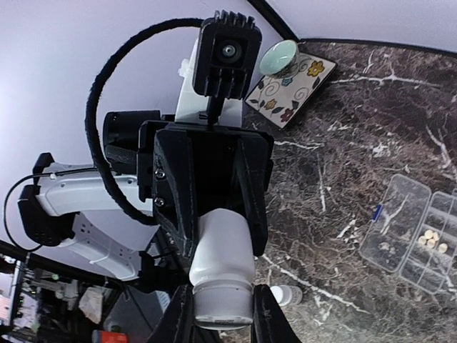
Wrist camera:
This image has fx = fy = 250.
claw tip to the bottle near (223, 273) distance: 12 mm
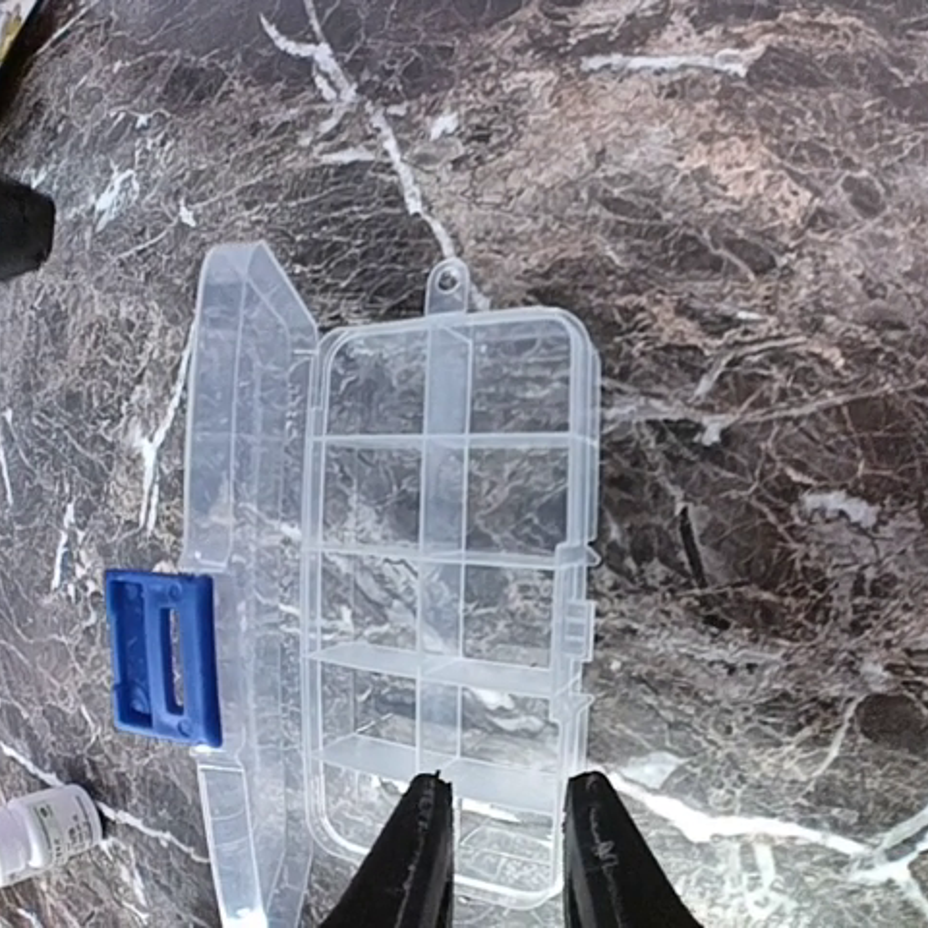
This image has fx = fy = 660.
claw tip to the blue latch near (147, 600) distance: 62 mm
